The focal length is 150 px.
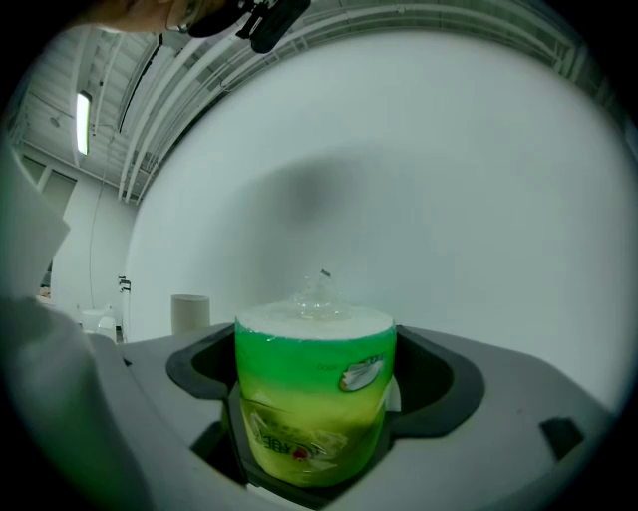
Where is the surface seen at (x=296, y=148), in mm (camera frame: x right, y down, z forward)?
(-29, -147, 190)

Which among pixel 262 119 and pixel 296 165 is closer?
pixel 296 165

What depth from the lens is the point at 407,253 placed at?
4.55 inches

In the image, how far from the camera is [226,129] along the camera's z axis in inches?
12.70

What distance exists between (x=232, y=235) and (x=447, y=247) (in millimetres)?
254

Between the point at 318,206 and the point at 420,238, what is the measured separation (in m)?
0.103

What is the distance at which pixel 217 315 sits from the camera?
7.43 inches

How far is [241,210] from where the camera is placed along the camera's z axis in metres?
0.206

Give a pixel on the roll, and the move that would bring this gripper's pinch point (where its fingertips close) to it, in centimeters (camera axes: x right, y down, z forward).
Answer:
[313,390], offset (0.6, 0.3, -5.9)

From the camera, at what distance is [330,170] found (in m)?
0.160

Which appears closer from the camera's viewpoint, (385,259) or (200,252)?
(385,259)

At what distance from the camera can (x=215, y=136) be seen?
1.122ft

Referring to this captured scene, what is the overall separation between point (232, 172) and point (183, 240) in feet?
0.632

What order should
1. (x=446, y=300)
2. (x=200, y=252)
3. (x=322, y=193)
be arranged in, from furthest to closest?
1. (x=200, y=252)
2. (x=322, y=193)
3. (x=446, y=300)

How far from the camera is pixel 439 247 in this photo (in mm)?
106

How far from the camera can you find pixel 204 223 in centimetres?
24.6

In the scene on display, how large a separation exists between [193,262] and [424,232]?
35.2 centimetres

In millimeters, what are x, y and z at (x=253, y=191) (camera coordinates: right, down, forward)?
(-94, -88, 204)
